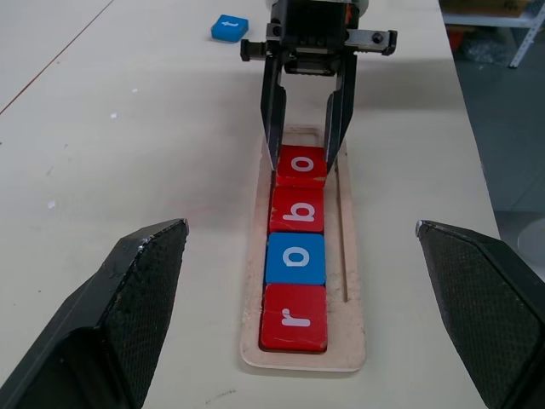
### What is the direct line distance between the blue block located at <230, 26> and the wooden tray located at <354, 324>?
30.3 centimeters

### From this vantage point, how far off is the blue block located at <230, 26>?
33.4 centimeters

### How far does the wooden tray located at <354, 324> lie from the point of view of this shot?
16.2 centimeters

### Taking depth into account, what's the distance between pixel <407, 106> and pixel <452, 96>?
4.5 centimeters

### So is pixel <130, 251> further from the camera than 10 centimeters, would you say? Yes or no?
no

